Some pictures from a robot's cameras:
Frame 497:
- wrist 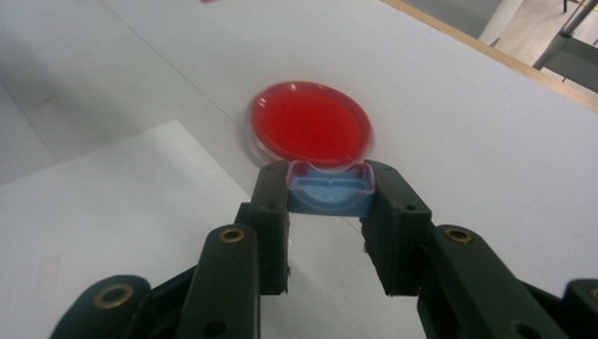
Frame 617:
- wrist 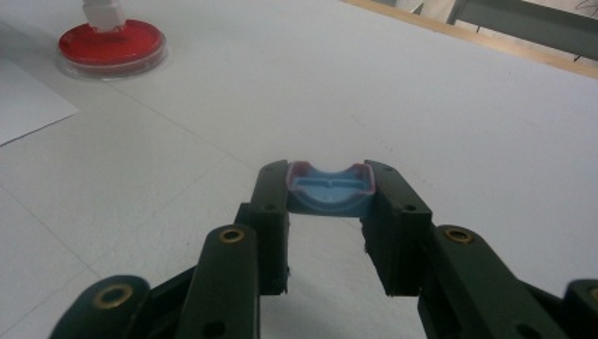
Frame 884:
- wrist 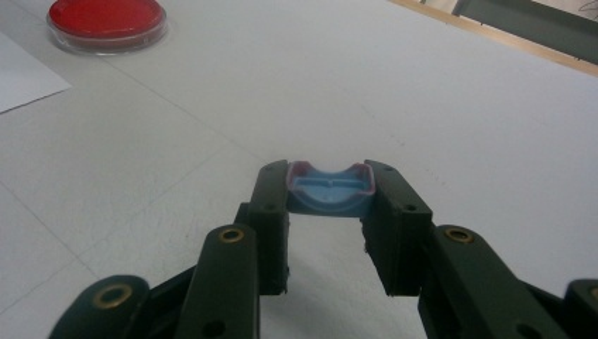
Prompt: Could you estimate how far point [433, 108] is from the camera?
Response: About 9.0 in from the camera.

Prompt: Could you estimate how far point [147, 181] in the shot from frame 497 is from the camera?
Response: 6.1 in or so.

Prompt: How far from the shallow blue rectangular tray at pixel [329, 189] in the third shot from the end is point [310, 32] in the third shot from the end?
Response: The distance is about 10.0 in.

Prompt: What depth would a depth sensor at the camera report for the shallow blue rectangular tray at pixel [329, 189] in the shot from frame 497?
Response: Maybe 3.2 in.

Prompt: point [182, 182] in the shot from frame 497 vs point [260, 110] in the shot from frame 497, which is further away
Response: Point [260, 110] in the shot from frame 497 lies farther out.

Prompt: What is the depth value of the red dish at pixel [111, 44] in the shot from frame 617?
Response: Its depth is about 9.6 in.

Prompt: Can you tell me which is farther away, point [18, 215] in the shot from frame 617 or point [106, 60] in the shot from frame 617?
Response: Looks like point [106, 60] in the shot from frame 617.

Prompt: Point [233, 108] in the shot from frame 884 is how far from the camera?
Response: I'd say 7.8 in.

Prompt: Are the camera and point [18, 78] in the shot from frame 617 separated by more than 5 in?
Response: Yes

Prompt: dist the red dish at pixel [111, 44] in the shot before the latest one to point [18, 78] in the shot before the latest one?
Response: Just about 2.7 in.

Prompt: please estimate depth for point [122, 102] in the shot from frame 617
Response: It's about 8.5 in away.

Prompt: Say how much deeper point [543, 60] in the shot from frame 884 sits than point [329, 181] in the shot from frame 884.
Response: That's about 8.9 in.

